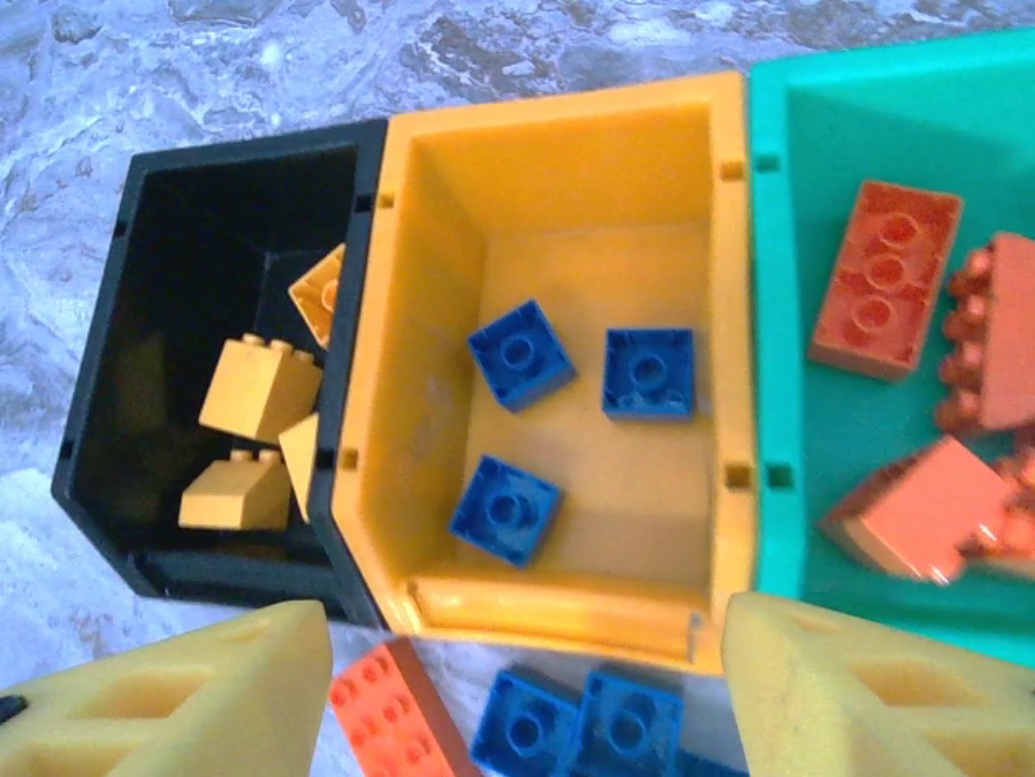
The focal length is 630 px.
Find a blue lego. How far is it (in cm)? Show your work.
Position in the image: (649, 363)
Opposite edges: (648, 329), (648, 420)
Size in the image = 420 − 329 = 91 px
Real size ≈ 3.4 cm
Depth = focal length × real size ÷ size in the image = 630 × 3.4 ÷ 91 = 23.5 cm
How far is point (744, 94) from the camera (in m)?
0.187
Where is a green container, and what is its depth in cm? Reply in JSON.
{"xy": [935, 117], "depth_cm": 18.8}
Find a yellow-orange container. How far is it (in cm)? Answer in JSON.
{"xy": [594, 206], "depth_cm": 25.4}
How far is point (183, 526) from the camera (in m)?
0.266
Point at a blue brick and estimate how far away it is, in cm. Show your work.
Position in the image: (523, 360)
Opposite edges: (498, 319), (543, 396)
Size in the image = √((543 − 498)² + (396 − 319)²) = 89 px
Real size ≈ 3.5 cm
Depth = focal length × real size ÷ size in the image = 630 × 3.5 ÷ 89 = 24.8 cm
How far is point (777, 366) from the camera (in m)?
0.164
